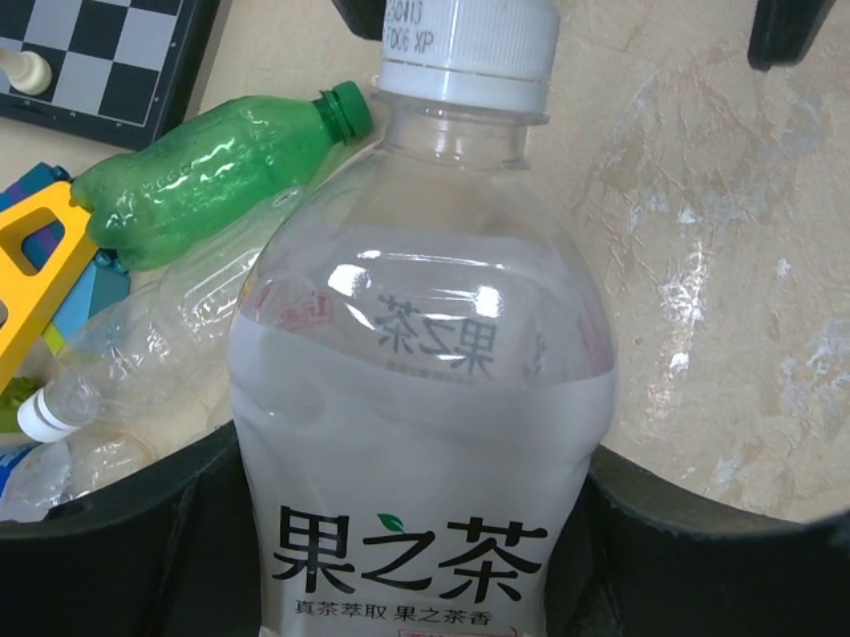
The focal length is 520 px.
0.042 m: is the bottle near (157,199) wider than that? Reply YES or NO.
YES
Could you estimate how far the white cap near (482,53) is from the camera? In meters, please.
0.079 m
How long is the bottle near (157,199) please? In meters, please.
0.162 m
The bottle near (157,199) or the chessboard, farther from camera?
The chessboard
